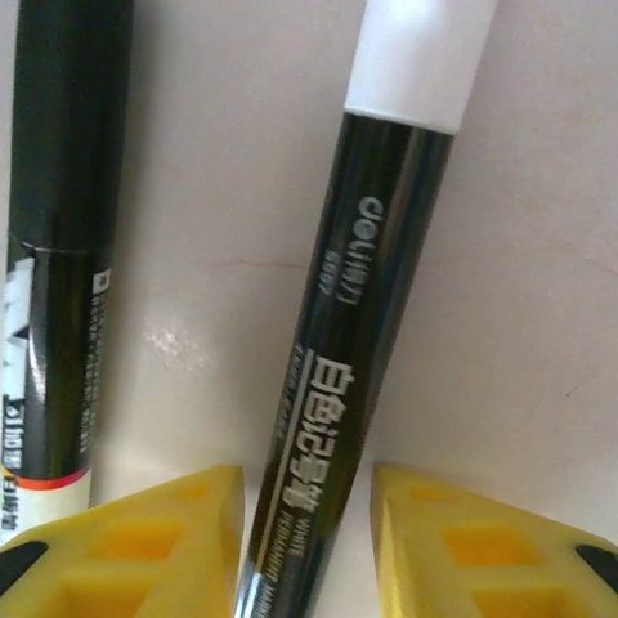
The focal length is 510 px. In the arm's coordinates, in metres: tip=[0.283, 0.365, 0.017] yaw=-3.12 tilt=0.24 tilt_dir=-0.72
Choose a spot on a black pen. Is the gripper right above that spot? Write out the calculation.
Black pen: pixel (330, 386)
Spot straight below the gripper: (308, 489)
Error right in the picture ≈ 0.006 m
Error up in the picture ≈ 0.029 m
Picture right, in the arm's axes = (cos(yaw), sin(yaw)) = (cos(-3.12), sin(-3.12)) = (-1.000, -0.022)
Picture up, in the arm's axes = (-sin(yaw), cos(yaw)) = (0.022, -1.000)
Move = error right × picture right + error up × picture up = 0.006 × (-1.000, -0.022) + 0.029 × (0.022, -1.000) = (-0.005, -0.029) m
New position = tip + move = (0.283, 0.365) + (-0.005, -0.029) = (0.278, 0.336) m
Length of the move = √((-0.005)² + (-0.029)²) = 0.029 m
Lined up (within 0.02 m)? 0.029 ≥ 0.02, so no
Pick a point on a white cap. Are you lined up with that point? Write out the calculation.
White cap: pixel (420, 58)
Spot straight below the gripper: (308, 489)
Error right in the picture ≈ 0.016 m
Error up in the picture ≈ 0.071 m
Picture right, in the arm's axes = (cos(yaw), sin(yaw)) = (cos(-3.12), sin(-3.12)) = (-1.000, -0.022)
Picture up, in the arm's axes = (-sin(yaw), cos(yaw)) = (0.022, -1.000)
Move = error right × picture right + error up × picture up = 0.016 × (-1.000, -0.022) + 0.071 × (0.022, -1.000) = (-0.014, -0.071) m
New position = tip + move = (0.283, 0.365) + (-0.014, -0.071) = (0.269, 0.294) m
Length of the move = √((-0.014)² + (-0.071)²) = 0.072 m
Lined up (within 0.02 m)? 0.072 ≥ 0.02, so no
